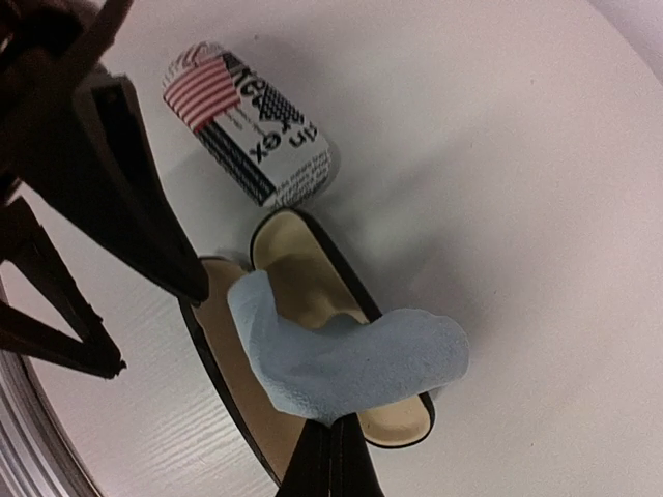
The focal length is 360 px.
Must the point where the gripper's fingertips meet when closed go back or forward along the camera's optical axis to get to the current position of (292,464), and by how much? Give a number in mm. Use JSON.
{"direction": "back", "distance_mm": 27}

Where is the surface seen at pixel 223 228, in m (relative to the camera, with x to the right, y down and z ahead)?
(-0.071, -0.015, 0.242)

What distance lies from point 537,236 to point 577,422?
152 mm

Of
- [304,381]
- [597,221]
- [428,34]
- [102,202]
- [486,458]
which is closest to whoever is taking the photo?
[102,202]

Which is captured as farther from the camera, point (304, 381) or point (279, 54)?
point (279, 54)

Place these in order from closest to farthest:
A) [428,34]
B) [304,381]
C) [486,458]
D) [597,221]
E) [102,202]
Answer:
[102,202]
[304,381]
[486,458]
[597,221]
[428,34]

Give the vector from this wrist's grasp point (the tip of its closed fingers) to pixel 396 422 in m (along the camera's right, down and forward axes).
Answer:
(0.044, 0.052, 0.101)

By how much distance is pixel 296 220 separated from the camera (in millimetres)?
195

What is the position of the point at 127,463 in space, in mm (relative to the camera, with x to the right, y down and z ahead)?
(-154, 169, 216)

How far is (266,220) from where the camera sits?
0.691 ft

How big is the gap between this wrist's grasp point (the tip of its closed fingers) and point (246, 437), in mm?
109

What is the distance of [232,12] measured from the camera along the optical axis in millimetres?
277

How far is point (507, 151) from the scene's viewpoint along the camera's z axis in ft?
0.797

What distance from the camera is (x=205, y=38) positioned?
0.272m

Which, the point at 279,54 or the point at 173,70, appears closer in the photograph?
the point at 173,70

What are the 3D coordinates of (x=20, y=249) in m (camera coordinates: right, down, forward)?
(-0.119, 0.000, 0.104)

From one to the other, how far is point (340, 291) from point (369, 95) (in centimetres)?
15.7

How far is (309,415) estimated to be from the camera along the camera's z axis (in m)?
0.087

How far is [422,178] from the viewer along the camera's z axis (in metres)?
0.242

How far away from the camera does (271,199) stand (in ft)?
0.695

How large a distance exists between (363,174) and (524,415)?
21.2 centimetres

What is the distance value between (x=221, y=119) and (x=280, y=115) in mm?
40

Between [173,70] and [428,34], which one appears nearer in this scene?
[173,70]

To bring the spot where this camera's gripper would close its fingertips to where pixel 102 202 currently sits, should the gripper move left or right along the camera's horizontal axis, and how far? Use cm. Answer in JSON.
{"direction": "left", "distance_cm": 5.1}

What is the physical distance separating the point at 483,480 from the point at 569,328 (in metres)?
0.129

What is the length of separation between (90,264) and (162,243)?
0.210 m

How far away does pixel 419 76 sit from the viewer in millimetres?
256
